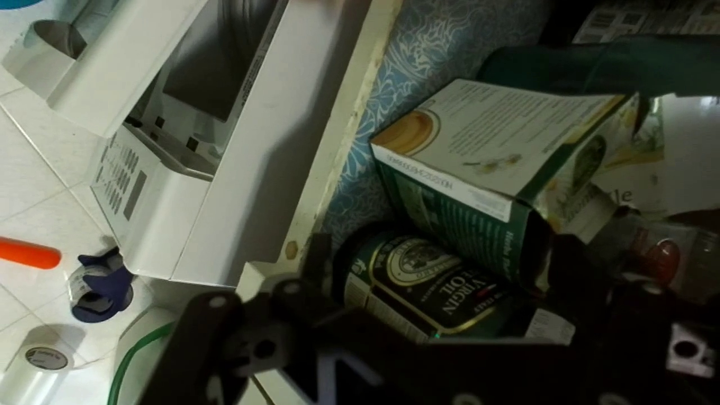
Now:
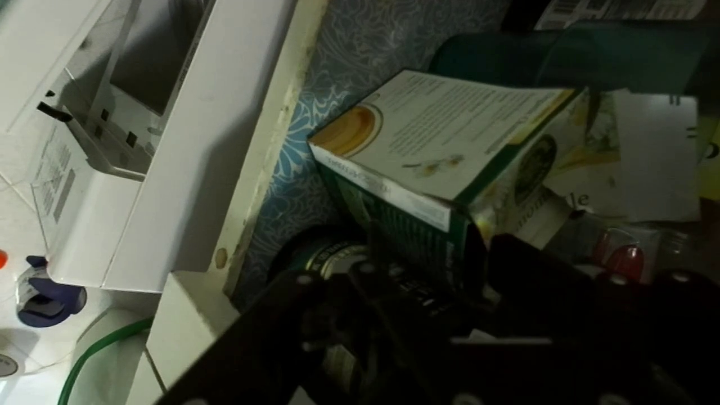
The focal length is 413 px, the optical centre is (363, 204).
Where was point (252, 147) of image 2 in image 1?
[321, 148]
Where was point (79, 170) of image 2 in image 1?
[151, 171]
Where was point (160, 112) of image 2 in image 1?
[222, 118]
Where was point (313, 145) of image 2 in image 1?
[375, 146]
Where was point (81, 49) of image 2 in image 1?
hidden
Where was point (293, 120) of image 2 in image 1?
[361, 125]
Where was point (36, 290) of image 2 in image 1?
[89, 287]
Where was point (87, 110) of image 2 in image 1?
[140, 117]
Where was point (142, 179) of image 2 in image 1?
[210, 179]
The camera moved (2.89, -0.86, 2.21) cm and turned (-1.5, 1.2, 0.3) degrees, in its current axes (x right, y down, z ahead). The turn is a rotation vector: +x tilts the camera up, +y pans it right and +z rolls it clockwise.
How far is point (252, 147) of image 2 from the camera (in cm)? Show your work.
Same point in image 1: (321, 148)
Lens distortion: small
With the camera's turn undone = (321, 148) rotated by (1.5, -1.2, -0.3) degrees = (312, 137)
Parallax in x = 312 - 252 = 60 px
Pixels from centre = 312 - 363 = -51 px
Depth = (focal length * move right - pixels from centre * move ahead) / parallax = (413 * 2.89 - (-51) * 2.21) / 60 = (1193.57 - (-112.71)) / 60 = 1306.28 / 60 = 21.8 cm
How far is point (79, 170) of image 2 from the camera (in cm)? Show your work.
Same point in image 1: (151, 171)
Lens distortion: small
With the camera's turn undone = (151, 171) rotated by (1.5, -1.2, -0.3) degrees = (139, 161)
Parallax in x = 139 - 79 = 60 px
Pixels from centre = 139 - 363 = -224 px
Depth = (focal length * move right - pixels from centre * move ahead) / parallax = (413 * 2.89 - (-224) * 2.21) / 60 = (1193.57 - (-495.04)) / 60 = 1688.61 / 60 = 28.1 cm
